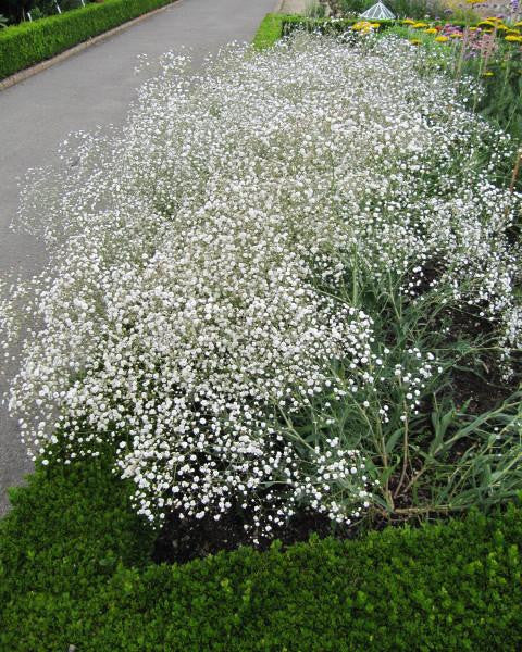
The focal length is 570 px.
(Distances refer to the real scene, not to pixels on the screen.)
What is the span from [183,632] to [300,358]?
1639 mm

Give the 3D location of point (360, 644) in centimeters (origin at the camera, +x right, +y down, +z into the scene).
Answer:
(46, 148, 264)

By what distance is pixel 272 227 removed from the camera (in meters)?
4.11

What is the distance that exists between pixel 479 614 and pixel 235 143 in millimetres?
4632

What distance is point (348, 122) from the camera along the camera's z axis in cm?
421

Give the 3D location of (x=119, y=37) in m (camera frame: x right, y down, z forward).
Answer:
(-4.41, -8.97, 17.72)

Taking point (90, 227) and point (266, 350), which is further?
point (90, 227)

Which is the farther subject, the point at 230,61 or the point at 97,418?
the point at 230,61

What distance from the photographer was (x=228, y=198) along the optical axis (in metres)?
4.80

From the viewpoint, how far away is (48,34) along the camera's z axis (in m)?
14.8

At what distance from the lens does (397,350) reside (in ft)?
14.3

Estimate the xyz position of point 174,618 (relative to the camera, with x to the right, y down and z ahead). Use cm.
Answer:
(-43, 144, 281)

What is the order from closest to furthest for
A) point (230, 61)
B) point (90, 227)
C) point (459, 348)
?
point (459, 348)
point (90, 227)
point (230, 61)

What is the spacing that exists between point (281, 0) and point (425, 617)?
82.0 feet

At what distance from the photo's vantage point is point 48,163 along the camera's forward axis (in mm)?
9102

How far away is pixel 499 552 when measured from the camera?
292 cm

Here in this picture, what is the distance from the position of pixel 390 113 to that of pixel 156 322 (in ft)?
11.6

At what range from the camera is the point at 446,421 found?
11.9 feet

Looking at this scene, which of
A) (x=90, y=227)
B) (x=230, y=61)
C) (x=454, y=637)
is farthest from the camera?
(x=230, y=61)

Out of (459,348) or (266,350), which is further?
(459,348)

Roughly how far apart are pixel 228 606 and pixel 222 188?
3.29m

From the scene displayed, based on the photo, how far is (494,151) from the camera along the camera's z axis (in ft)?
22.8

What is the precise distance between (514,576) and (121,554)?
6.91 ft
